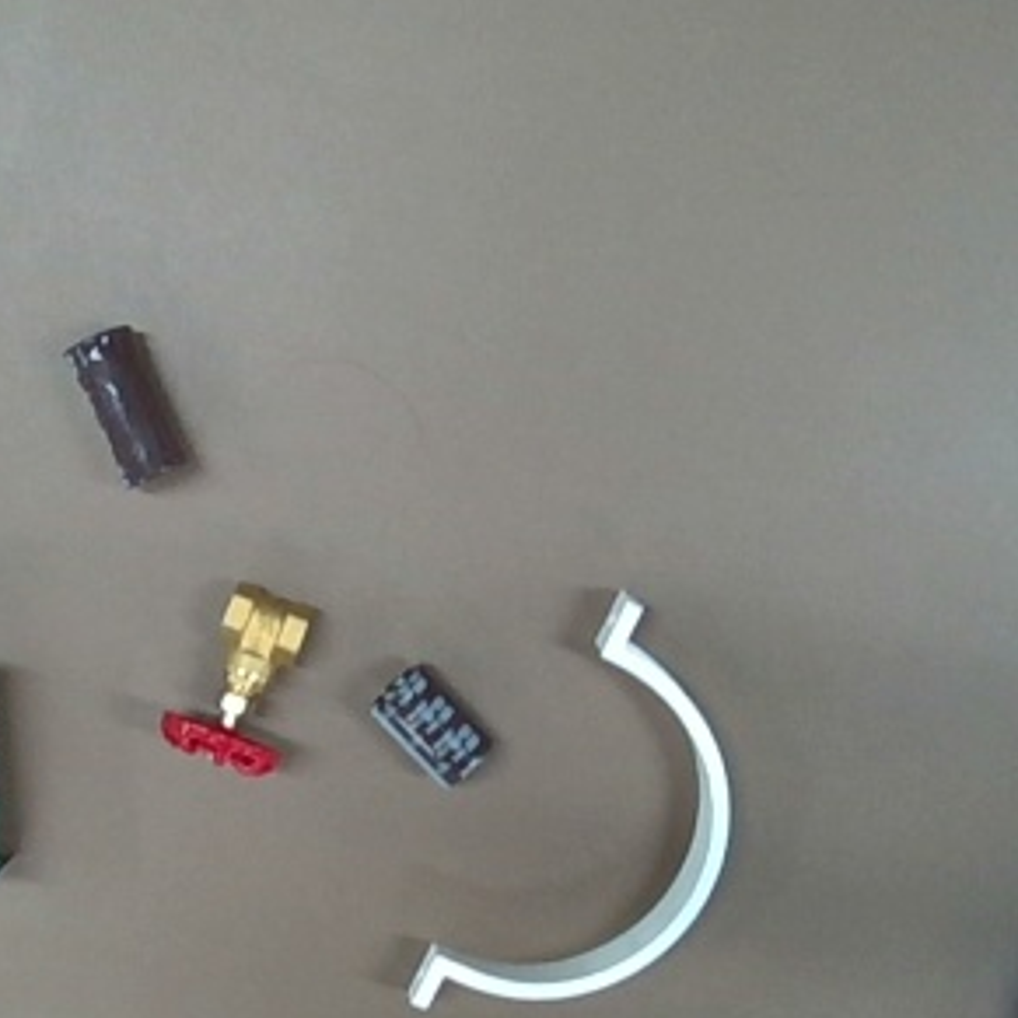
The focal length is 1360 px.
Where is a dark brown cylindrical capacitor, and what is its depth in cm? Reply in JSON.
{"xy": [113, 362], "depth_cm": 54.1}
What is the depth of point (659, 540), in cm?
56.8
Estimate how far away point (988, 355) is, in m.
0.547
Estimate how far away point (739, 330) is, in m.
0.550
